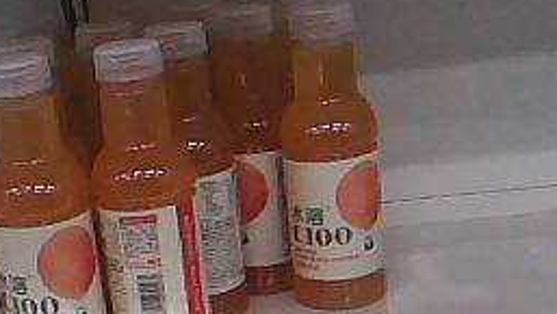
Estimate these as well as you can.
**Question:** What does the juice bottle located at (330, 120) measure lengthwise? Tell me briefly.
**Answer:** The longest side of the juice bottle located at (330, 120) is approximately 19.9 cm.

